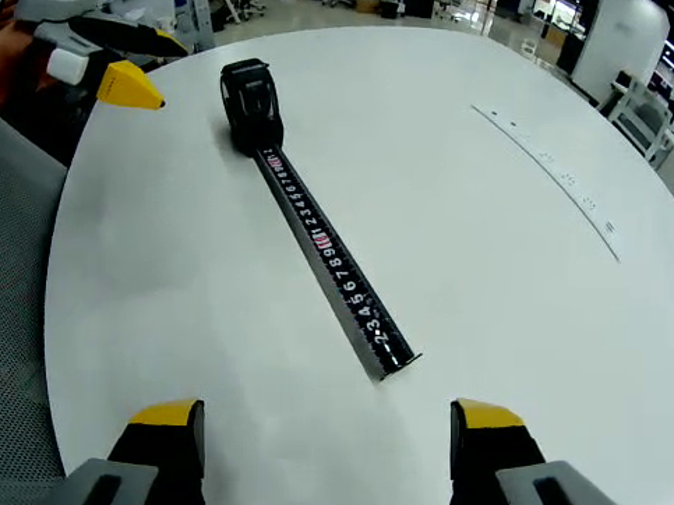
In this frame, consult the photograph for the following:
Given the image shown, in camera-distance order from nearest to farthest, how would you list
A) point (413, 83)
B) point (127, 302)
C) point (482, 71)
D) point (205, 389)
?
point (205, 389) < point (127, 302) < point (413, 83) < point (482, 71)

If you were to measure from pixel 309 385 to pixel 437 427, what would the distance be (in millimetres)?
86

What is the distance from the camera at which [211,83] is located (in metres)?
0.38

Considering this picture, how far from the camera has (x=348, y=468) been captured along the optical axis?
0.459 ft

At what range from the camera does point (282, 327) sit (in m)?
0.19

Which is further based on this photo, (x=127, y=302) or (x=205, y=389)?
(x=127, y=302)

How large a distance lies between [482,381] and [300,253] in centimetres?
15.9

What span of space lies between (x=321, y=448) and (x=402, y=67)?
53.1cm

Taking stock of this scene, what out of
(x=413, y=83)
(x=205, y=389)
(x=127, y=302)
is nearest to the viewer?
(x=205, y=389)

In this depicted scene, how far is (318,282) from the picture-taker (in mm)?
203

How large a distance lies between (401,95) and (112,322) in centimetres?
42.2

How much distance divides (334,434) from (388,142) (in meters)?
0.27

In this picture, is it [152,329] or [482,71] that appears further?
[482,71]

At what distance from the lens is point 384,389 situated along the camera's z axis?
16.8 cm

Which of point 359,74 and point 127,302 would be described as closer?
point 127,302

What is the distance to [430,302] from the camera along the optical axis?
20.1 cm

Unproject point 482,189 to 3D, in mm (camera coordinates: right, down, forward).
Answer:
(147, -65, 270)

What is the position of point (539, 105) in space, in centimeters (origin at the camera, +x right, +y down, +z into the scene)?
(40.6, -29.6, 43.5)

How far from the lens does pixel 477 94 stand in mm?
403

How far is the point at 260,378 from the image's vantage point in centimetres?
16.7

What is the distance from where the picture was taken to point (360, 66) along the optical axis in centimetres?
41.9

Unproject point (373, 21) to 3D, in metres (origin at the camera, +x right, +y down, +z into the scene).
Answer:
(0.576, -3.338, 3.304)

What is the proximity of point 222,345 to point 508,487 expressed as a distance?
0.17 metres
